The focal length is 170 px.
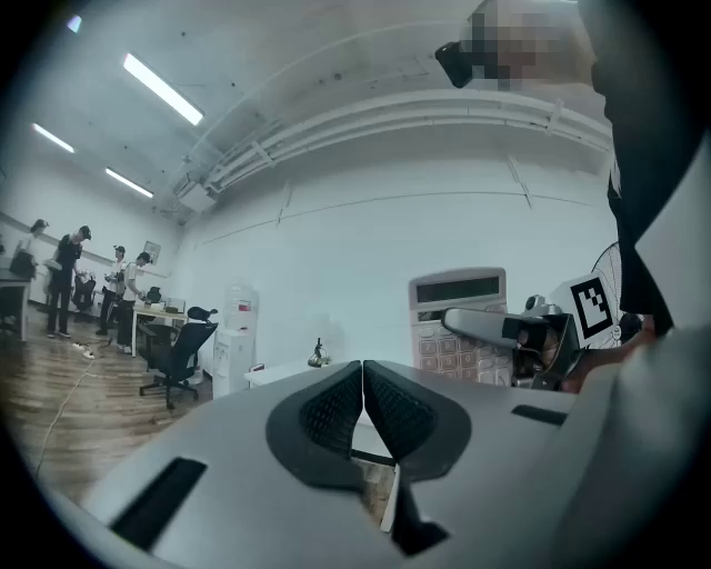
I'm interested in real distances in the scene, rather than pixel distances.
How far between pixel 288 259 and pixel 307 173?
3.871 feet

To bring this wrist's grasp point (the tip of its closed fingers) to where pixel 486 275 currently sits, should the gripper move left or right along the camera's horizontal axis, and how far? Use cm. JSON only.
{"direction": "right", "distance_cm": 13.0}

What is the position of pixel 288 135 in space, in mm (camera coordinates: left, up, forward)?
(677, 1449, 1259)

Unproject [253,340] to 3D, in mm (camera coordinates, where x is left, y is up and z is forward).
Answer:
(1044, -587, 1488)

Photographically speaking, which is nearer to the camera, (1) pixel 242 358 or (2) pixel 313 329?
(2) pixel 313 329

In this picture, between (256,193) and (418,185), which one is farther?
(256,193)

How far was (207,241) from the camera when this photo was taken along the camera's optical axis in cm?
239.2

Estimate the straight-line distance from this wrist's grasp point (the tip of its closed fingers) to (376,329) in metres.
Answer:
1.094

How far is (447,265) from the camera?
43.28 inches

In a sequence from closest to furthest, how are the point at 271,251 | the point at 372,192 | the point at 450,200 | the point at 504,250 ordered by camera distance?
the point at 504,250, the point at 450,200, the point at 372,192, the point at 271,251

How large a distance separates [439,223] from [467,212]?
0.255 m

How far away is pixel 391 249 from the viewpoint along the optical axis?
49.78 inches

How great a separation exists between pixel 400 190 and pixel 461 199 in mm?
530

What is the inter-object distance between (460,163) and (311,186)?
1.594 metres

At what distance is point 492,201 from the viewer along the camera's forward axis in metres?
1.071

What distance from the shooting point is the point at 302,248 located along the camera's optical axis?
1557 millimetres

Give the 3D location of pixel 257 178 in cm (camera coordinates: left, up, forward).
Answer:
(166.0, 173.2, 227.7)

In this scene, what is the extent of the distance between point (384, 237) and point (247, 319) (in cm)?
151.8

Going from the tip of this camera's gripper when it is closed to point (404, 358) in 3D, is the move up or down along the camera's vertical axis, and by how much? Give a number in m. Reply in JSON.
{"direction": "down", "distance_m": 0.455}

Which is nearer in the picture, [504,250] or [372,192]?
[504,250]

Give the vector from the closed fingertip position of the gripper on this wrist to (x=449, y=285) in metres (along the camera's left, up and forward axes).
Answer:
(-0.090, 0.051, 0.055)

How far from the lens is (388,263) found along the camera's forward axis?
1.247 m

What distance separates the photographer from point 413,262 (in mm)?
1185

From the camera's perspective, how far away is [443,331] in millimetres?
160

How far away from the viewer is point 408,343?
1.062 meters

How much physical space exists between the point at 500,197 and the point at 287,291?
2.057 meters

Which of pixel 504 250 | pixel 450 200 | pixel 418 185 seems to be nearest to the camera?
pixel 504 250
